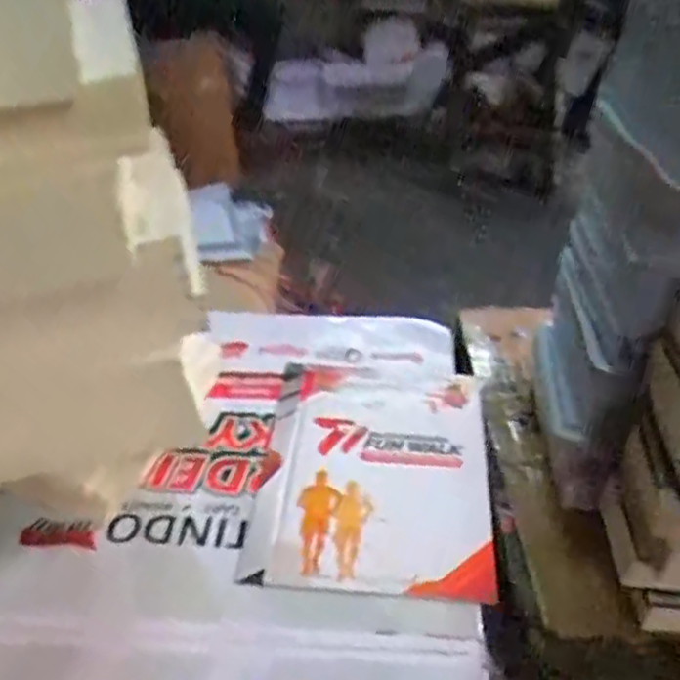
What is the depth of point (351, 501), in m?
0.523
